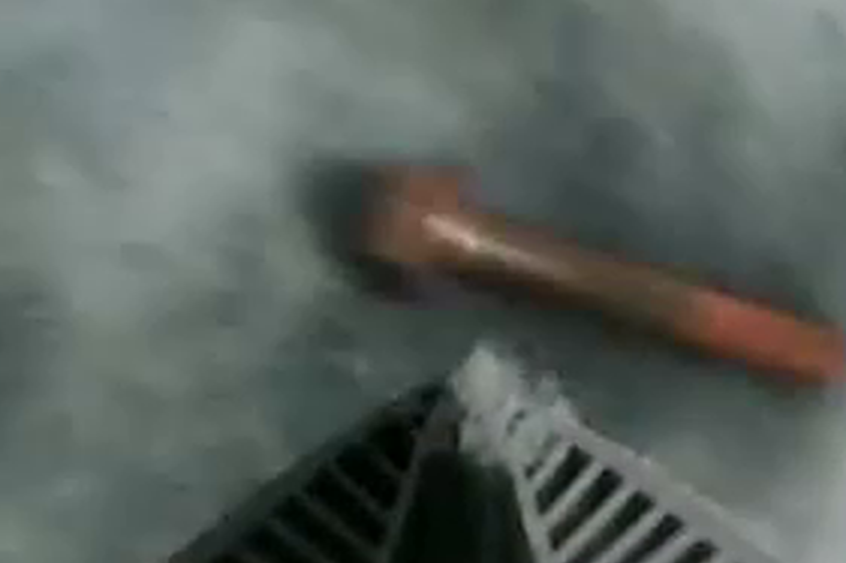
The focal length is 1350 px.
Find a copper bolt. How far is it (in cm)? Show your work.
Position in the image: (423, 227)
Opposite edges: (372, 206), (842, 336)
Span in the image = √((842 − 372)² + (336 − 206)²) = 488 px
True span ≈ 7.2 cm
Distance from the camera = focal length × true span / span in the image = 1350 × 7.2 / 488 = 19.9 cm
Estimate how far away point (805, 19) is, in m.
0.213
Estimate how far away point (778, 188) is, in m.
0.207
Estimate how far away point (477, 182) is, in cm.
19.2
